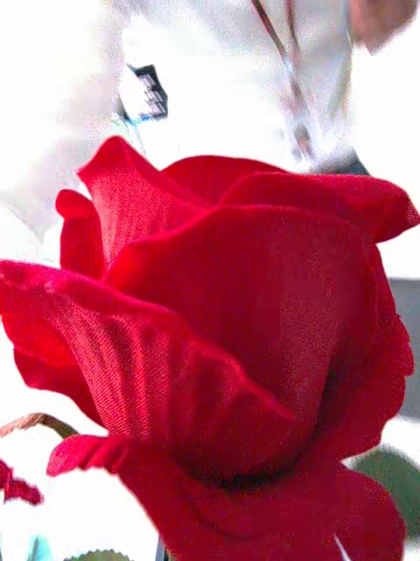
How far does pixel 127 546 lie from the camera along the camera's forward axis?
384 millimetres

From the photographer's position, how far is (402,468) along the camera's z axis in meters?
0.365

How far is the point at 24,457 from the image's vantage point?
0.523m

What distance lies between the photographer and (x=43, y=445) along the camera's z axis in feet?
1.758

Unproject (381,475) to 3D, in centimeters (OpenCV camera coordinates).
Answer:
(18.9, 20.7, 36.4)

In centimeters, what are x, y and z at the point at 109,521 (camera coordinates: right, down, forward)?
(-11.6, 28.9, 41.1)

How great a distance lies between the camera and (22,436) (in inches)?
22.08

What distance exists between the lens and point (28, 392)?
65.4cm

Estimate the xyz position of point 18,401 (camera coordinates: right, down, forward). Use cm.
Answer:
(-35.0, 22.3, 63.8)

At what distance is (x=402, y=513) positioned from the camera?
0.340 meters

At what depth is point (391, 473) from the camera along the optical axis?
0.363 meters

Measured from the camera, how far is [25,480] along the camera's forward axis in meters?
0.465
